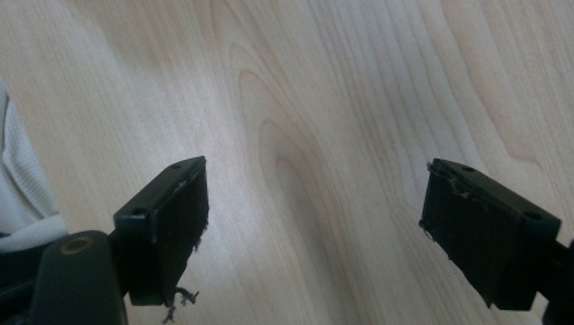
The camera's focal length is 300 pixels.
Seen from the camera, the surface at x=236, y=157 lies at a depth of 6 in.
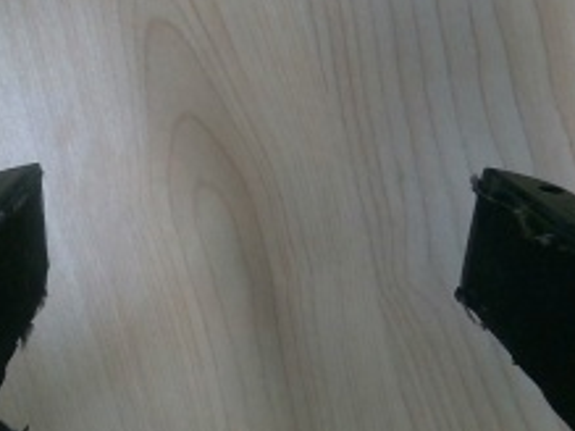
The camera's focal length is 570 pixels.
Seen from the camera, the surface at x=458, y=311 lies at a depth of 8 in.
